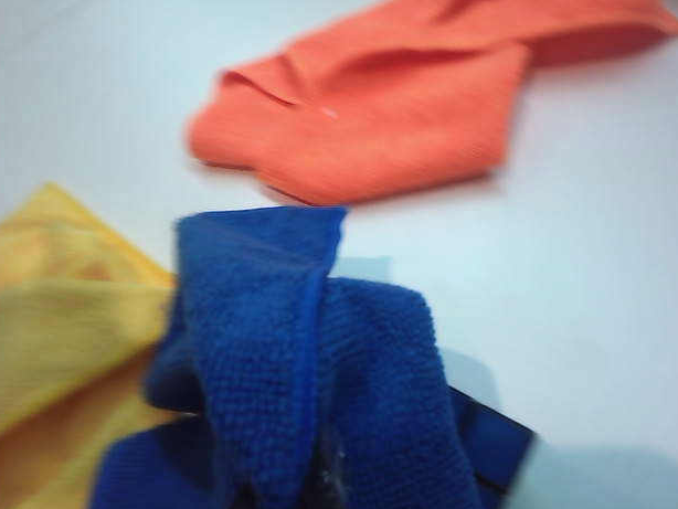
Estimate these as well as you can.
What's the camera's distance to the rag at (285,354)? 10.7 cm.
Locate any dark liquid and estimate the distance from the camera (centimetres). I can't spot any dark liquid.
